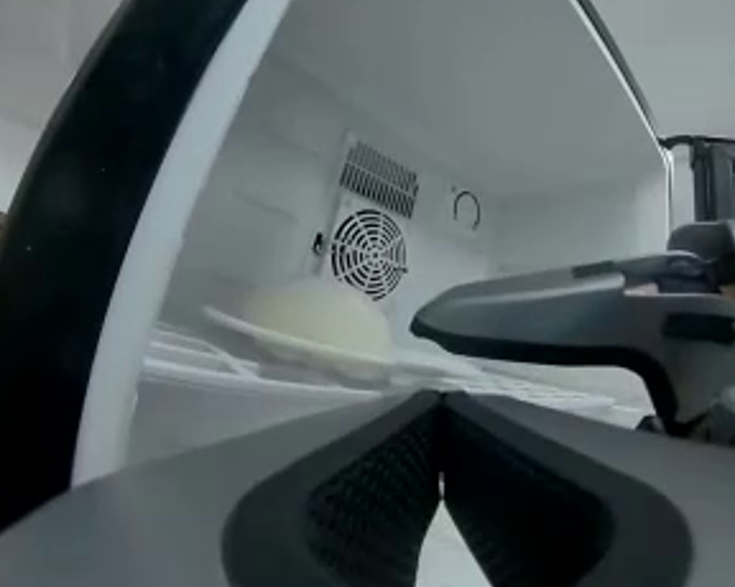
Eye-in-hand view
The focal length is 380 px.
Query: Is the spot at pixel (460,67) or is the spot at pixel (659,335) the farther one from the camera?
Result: spot at pixel (460,67)
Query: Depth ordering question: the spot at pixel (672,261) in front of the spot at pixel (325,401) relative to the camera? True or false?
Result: True.
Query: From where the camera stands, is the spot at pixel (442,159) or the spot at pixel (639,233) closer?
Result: spot at pixel (639,233)
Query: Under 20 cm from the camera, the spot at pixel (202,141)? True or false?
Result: True.
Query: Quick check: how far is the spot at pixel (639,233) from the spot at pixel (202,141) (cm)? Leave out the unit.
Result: 36.9
